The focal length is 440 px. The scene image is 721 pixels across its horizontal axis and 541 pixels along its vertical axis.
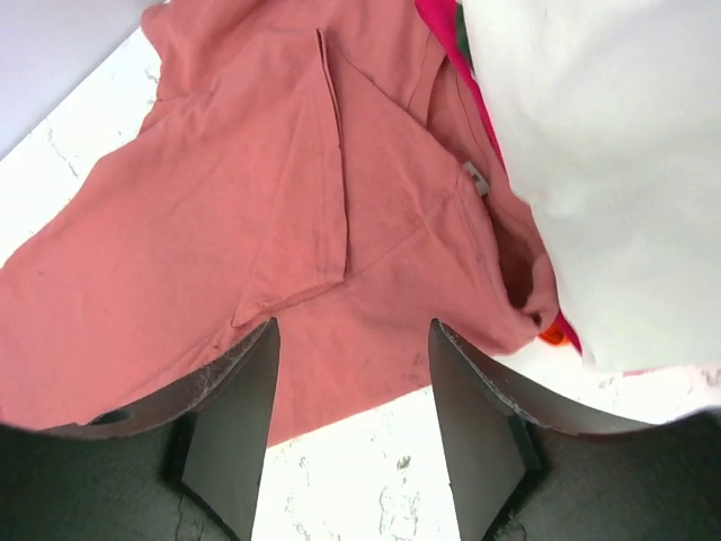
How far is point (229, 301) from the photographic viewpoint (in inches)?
14.37

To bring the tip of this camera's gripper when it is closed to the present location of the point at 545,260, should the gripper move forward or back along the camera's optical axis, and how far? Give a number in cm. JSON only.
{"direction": "forward", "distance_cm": 6.2}

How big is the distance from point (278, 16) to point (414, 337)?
0.291 meters

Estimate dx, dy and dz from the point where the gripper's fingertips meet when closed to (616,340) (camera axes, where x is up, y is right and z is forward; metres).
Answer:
(-0.008, 0.107, 0.029)

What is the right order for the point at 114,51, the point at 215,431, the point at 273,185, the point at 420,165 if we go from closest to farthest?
the point at 215,431
the point at 420,165
the point at 273,185
the point at 114,51

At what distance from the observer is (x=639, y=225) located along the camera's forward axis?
16.4 centimetres

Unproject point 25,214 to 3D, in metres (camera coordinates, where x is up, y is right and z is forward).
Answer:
(0.066, -0.388, 0.508)

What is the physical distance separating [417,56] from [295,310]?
0.668 feet

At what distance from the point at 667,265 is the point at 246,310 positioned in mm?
272

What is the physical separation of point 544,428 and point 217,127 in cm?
37.1

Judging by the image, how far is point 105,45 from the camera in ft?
1.502

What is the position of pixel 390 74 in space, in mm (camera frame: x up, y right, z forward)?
(142, 23, 317)

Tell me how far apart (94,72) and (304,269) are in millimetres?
361

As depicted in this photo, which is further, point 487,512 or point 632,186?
point 632,186

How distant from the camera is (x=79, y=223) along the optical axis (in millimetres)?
451

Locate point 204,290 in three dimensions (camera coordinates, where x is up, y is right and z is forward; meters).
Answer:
(-0.016, -0.132, 0.378)

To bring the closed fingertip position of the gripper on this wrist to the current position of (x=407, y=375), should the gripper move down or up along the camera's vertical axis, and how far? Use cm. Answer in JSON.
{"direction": "down", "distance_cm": 4.8}

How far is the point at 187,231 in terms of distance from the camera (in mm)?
392

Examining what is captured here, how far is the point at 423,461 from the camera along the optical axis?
289 mm

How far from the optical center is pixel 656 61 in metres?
0.154

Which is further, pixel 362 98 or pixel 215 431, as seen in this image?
pixel 362 98

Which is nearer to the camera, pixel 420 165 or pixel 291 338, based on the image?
pixel 420 165

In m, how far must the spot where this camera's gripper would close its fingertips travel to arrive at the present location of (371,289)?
0.154

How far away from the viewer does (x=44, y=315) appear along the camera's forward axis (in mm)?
475

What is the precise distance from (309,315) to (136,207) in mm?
226

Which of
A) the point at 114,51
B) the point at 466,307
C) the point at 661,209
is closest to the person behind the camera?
the point at 661,209

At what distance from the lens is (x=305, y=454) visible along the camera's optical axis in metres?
0.326
